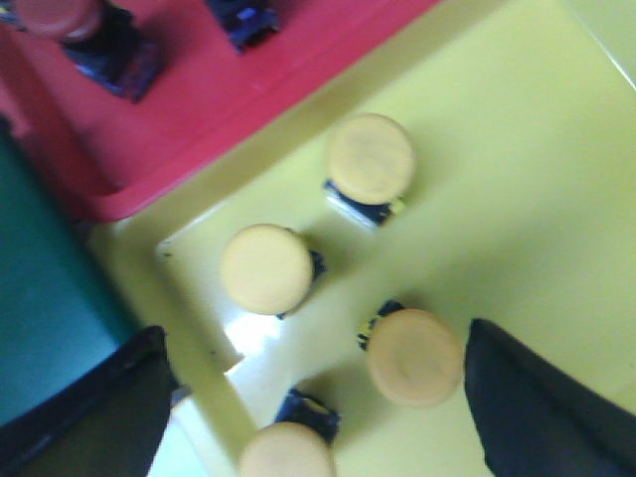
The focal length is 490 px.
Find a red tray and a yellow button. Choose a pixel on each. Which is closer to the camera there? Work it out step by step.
Red tray: at (109, 154), depth ≈ 29.1 cm
Yellow button: at (370, 151), depth ≈ 20.6 cm
Compare the depths: 20.6 < 29.1
Answer: yellow button
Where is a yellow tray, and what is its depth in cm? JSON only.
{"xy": [513, 234], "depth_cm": 27.1}
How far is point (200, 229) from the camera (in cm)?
28.2
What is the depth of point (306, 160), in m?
0.284
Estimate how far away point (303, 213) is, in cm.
28.0
